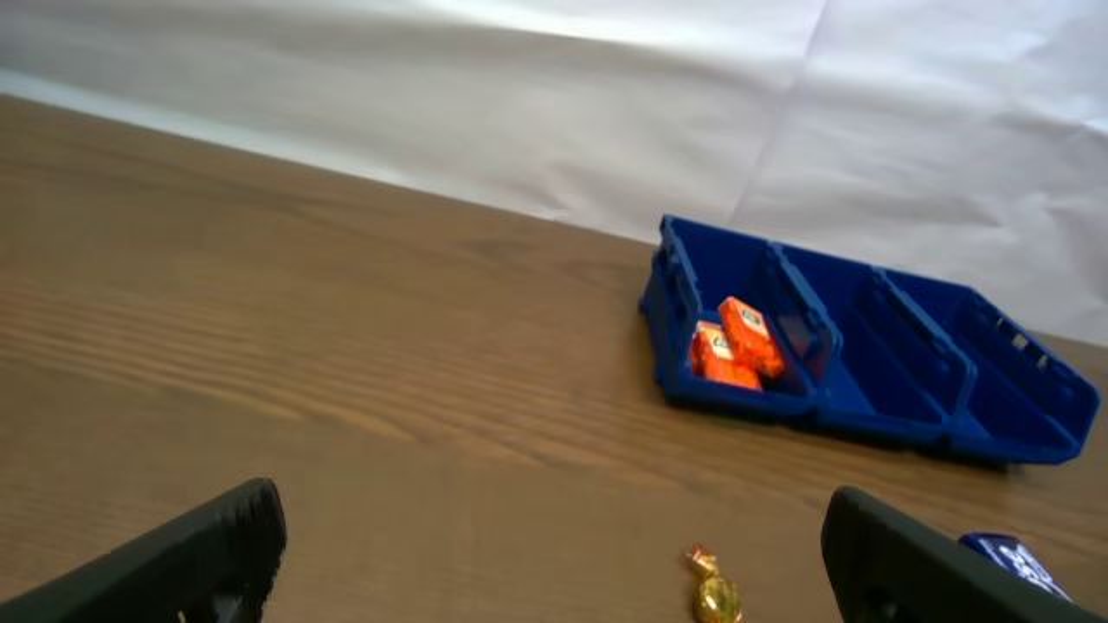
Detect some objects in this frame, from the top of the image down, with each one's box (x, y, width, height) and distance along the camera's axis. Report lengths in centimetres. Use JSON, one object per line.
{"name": "blue plastic bin", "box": [641, 216, 458, 248], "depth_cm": 45.5}
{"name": "orange wrapped candy", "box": [718, 298, 66, 81], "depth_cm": 40.4}
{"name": "orange wrapped candy", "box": [691, 322, 71, 67], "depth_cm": 40.2}
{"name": "blue wrapped candy", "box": [959, 533, 113, 68], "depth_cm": 31.1}

